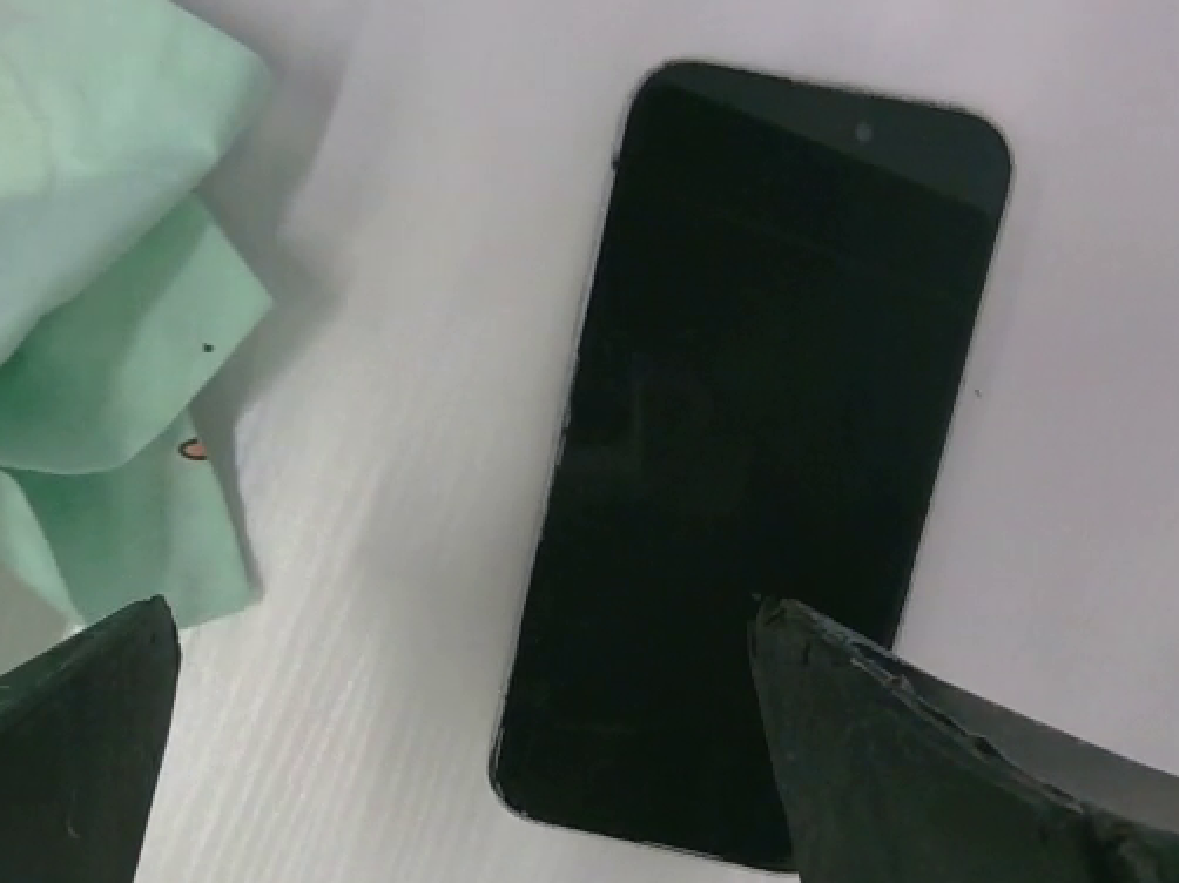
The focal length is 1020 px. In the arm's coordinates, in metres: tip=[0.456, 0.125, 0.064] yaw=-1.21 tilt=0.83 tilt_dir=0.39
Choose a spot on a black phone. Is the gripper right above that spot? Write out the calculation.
Black phone: pixel (806, 198)
Going straight down, the gripper lands at: (473, 576)
Gap right in the picture ≈ 0.061 m
Gap up in the picture ≈ 0.071 m
Picture right, in the arm's axes = (cos(yaw), sin(yaw)) = (cos(-1.21), sin(-1.21)) = (0.353, -0.936)
Picture up, in the arm's axes = (-sin(yaw), cos(yaw)) = (0.936, 0.353)
Move = gap right × picture right + gap up × picture up = 0.061 × (0.353, -0.936) + 0.071 × (0.936, 0.353) = (0.088, -0.032) m
New position = tip + move = (0.456, 0.125) + (0.088, -0.032) = (0.544, 0.093) m
Length of the move = √(0.088² + (-0.032)²) = 0.094 m
Lined up (within 0.02 m)? 0.094 ≥ 0.02, so no
